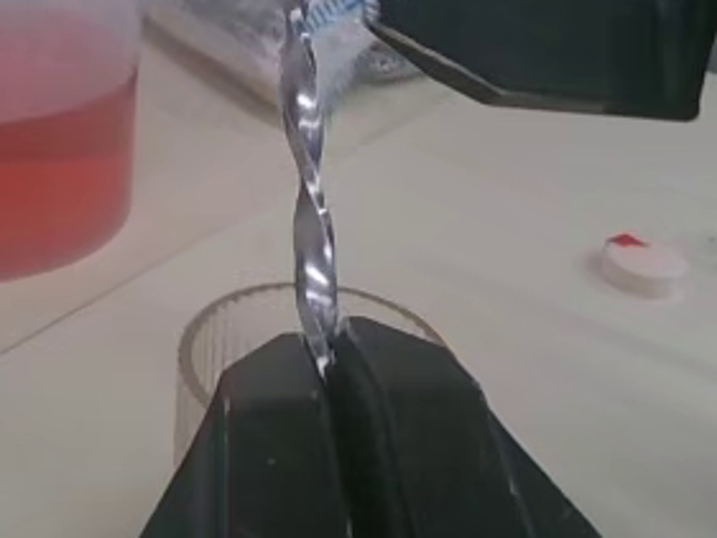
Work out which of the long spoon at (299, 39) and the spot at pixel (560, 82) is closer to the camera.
The long spoon at (299, 39).
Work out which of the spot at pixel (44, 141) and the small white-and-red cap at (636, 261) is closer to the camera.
The spot at pixel (44, 141).
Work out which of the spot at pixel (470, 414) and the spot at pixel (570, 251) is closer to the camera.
The spot at pixel (470, 414).
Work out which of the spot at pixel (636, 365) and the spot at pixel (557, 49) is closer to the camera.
The spot at pixel (557, 49).
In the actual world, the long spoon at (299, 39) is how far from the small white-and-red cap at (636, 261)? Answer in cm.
40.0 centimeters.
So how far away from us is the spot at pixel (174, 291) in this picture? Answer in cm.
43.3 centimeters.
